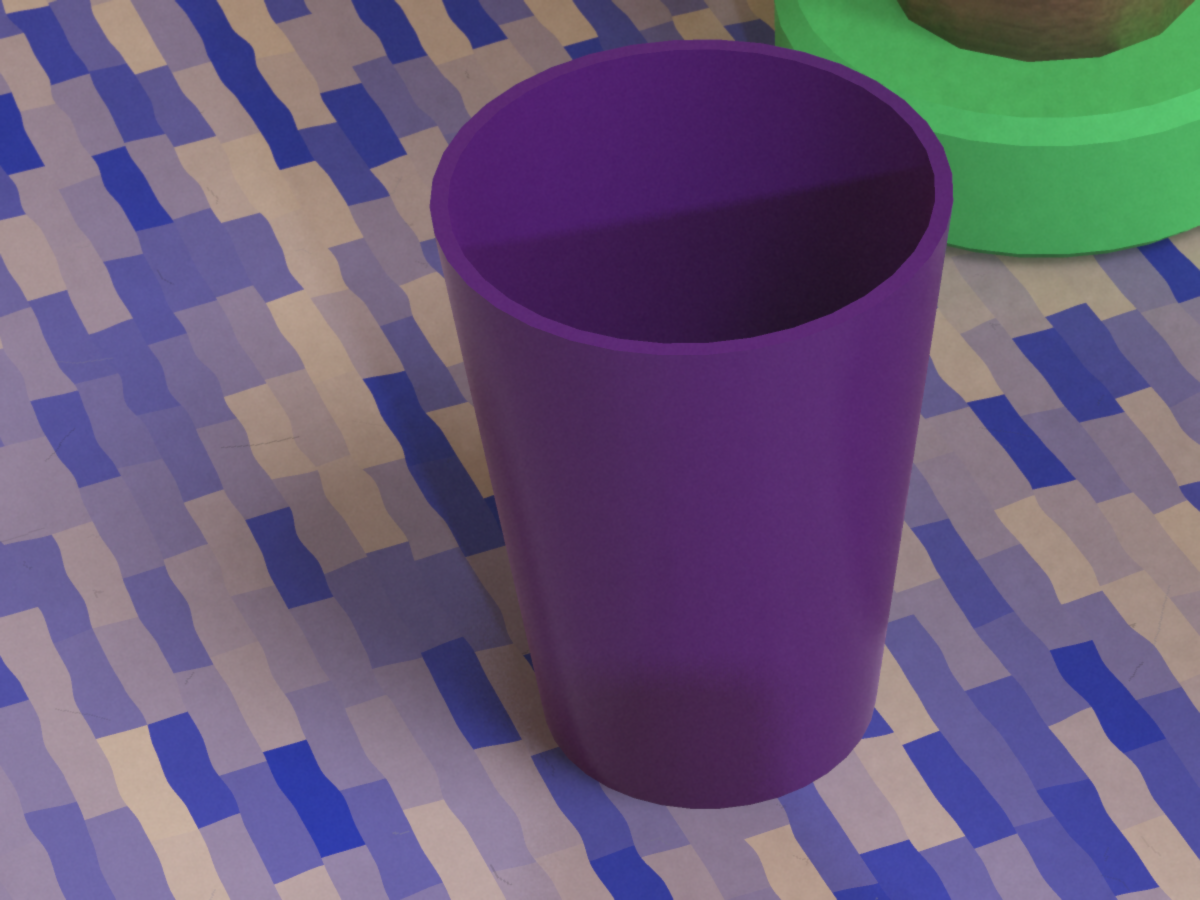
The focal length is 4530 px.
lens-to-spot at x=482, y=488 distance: 87 centimeters.
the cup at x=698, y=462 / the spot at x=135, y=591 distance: 16 centimeters.
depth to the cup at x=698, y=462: 74 centimeters.
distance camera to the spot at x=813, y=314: 80 centimeters.
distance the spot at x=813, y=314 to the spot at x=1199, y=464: 10 centimeters.
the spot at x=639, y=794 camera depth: 80 centimeters.
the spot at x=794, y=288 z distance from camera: 80 centimeters.
